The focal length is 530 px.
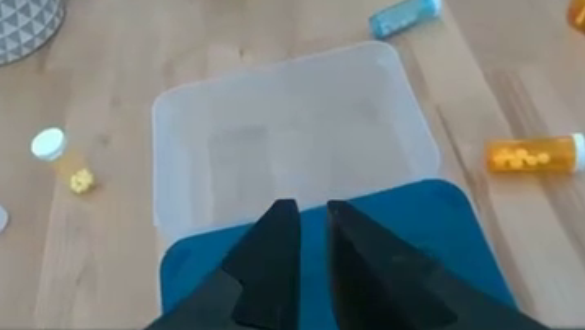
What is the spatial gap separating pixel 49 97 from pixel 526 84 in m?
0.438

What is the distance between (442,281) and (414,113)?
34.1 centimetres

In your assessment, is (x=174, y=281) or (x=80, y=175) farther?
(x=80, y=175)

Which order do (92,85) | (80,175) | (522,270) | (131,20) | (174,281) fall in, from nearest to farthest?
(174,281), (522,270), (80,175), (92,85), (131,20)

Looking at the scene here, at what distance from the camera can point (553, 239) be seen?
0.358 metres

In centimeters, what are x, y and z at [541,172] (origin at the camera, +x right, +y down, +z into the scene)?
(17.7, 0.5, 38.5)

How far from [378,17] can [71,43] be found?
32.7cm

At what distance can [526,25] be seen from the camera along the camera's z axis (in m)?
0.467

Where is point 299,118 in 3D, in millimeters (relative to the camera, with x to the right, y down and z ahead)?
(5, -40, 448)

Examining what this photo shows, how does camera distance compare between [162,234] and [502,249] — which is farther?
[162,234]

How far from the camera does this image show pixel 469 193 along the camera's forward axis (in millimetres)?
386

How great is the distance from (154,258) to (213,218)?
5.3cm

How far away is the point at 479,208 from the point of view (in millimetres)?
378

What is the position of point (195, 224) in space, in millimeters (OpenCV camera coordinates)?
(-75, 45, 405)

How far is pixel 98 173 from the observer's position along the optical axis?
0.447 metres

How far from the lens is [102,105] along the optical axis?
49.3 cm

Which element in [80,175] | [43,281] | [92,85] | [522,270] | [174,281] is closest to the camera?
[174,281]

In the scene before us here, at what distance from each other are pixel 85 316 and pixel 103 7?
0.359 metres

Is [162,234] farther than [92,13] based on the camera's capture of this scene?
No

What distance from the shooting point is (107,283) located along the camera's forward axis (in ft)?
1.273

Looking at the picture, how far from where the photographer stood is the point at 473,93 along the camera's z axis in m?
0.435

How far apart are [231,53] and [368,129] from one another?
164 mm

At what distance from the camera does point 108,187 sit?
1.435ft
